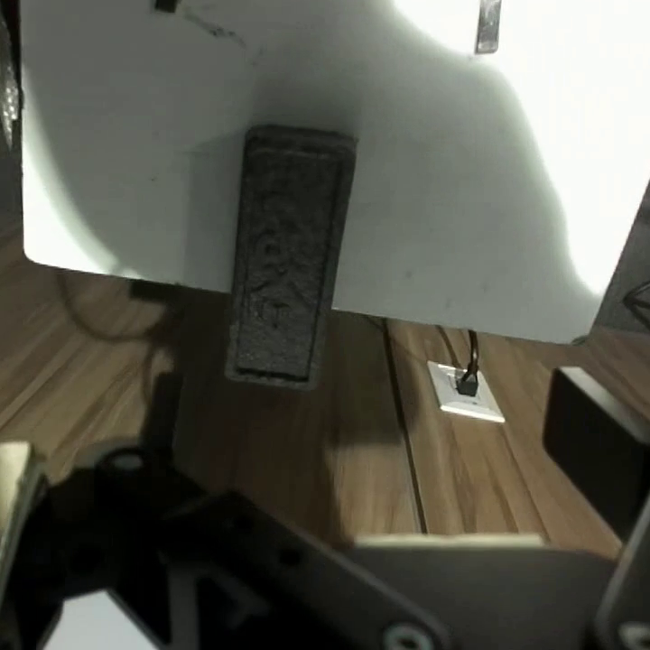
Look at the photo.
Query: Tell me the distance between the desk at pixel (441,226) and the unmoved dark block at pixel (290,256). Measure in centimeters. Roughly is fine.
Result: Straight line: 8 cm.
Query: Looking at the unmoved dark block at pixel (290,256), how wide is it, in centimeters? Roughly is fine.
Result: It's about 5 cm across.
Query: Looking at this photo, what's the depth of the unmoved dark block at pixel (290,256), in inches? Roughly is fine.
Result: 13 in or so.
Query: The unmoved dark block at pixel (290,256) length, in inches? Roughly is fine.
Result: 5 in, roughly.
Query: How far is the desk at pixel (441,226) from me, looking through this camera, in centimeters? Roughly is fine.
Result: Somewhere near 32 cm.
